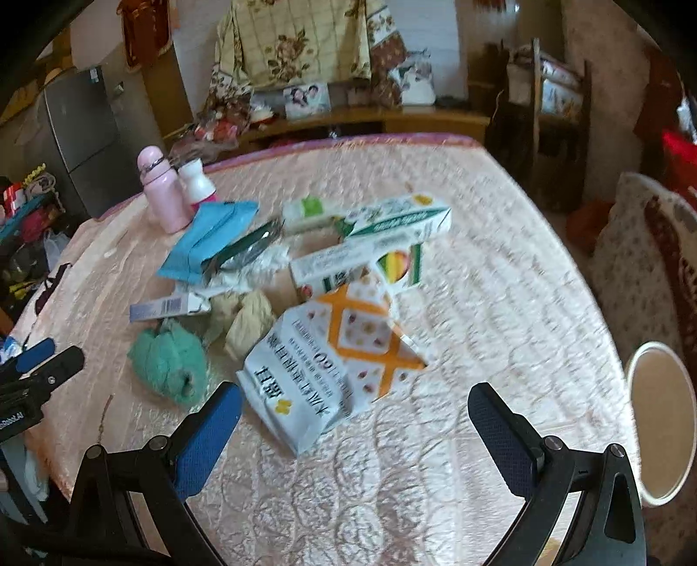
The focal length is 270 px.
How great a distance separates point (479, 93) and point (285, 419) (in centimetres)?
178.9

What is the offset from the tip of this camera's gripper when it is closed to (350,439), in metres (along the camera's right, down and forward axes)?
(-0.002, 0.054, 0.041)

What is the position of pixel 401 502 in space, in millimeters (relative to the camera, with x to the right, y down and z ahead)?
(32, 124, 138)

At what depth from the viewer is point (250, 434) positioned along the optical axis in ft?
0.587

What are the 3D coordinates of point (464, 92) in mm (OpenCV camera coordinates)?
(662, -1260, 1087)

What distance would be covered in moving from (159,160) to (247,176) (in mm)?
244

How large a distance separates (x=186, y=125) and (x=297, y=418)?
2011 mm

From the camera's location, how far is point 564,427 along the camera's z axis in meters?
0.143

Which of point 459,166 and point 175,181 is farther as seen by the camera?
point 459,166

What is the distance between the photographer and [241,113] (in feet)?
3.597

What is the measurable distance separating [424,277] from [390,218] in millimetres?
70

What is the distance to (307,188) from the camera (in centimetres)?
42.6

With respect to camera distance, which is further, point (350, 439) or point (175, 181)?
point (175, 181)

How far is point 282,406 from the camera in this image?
16.8 cm

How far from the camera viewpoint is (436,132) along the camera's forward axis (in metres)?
1.089

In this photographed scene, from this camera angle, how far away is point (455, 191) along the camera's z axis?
1.208 feet

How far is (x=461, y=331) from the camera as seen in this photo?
0.215 metres

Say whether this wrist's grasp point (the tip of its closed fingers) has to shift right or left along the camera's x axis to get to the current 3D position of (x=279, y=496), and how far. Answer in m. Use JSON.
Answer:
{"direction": "left", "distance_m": 0.050}

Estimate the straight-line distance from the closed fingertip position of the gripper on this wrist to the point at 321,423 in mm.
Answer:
59

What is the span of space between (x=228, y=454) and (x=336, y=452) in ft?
0.278

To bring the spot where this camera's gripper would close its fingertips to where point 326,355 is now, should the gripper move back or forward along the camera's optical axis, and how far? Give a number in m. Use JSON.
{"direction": "forward", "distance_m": 0.054}

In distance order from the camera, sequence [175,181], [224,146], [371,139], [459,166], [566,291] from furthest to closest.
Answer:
[224,146]
[371,139]
[459,166]
[175,181]
[566,291]

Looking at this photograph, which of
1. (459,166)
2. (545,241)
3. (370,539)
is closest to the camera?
(370,539)

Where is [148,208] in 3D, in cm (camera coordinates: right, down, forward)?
(-57.4, -28.4, 56.4)

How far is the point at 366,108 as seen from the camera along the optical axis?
1166 mm

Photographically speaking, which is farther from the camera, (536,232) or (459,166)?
(459,166)

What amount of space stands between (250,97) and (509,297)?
5.319ft
